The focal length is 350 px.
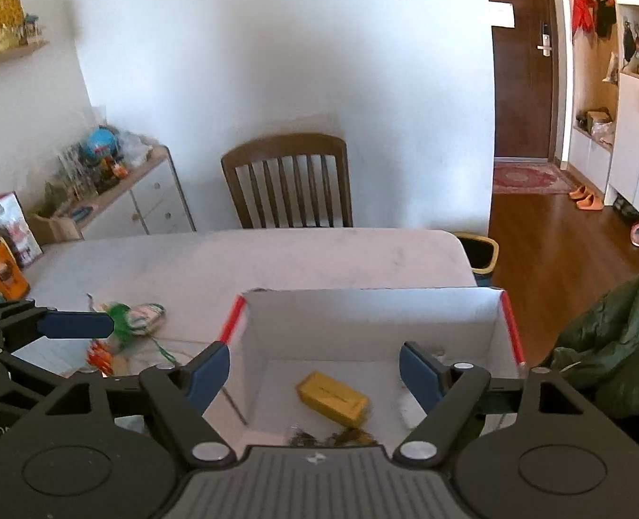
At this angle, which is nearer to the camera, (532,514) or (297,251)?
(532,514)

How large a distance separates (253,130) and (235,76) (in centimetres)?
22.2

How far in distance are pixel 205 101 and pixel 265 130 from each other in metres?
0.266

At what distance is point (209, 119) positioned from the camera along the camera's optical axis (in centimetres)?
125.1

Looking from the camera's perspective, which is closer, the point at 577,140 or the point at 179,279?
the point at 179,279

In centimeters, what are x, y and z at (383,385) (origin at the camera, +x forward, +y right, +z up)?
(37.5, 7.2, -14.0)

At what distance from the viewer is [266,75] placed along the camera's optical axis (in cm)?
113.0

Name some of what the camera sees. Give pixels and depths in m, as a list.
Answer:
- box (366, 321): 0.371 m

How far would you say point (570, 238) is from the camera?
1.698 metres

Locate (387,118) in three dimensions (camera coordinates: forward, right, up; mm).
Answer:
(1169, 242, 498)

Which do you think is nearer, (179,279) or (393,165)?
(179,279)

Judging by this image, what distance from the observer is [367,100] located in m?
1.142

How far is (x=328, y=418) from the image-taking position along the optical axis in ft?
1.147

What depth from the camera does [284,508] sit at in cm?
4.1

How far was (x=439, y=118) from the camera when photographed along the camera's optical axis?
1134 mm

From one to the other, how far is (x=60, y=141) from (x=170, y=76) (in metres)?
0.528

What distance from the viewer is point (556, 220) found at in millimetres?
1859

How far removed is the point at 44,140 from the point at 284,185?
3.264ft
